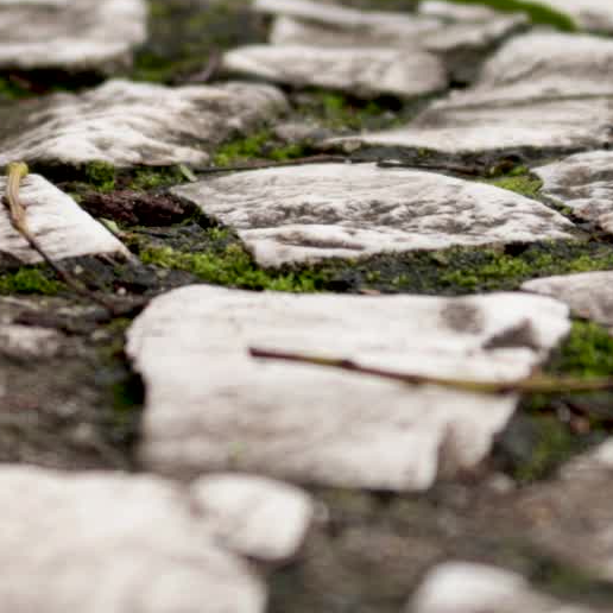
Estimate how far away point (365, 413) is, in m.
1.590
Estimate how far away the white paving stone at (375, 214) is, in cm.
166.9
